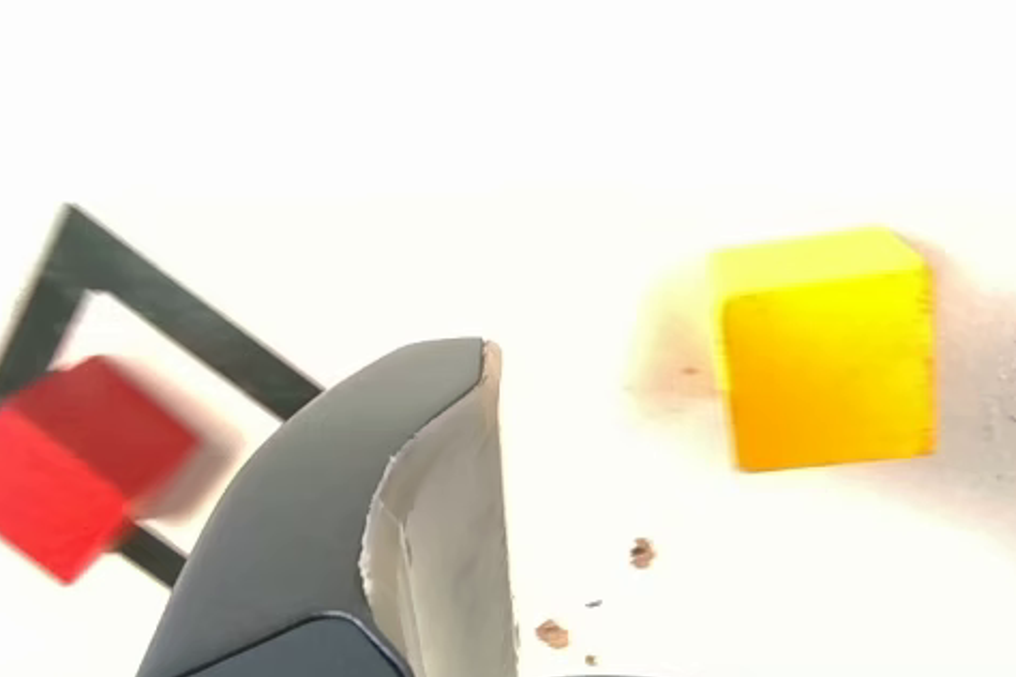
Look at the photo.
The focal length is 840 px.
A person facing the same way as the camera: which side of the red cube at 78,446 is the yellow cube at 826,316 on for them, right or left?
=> Right
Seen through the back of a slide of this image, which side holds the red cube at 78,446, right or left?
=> Right
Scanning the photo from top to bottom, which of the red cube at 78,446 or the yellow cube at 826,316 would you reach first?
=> The yellow cube
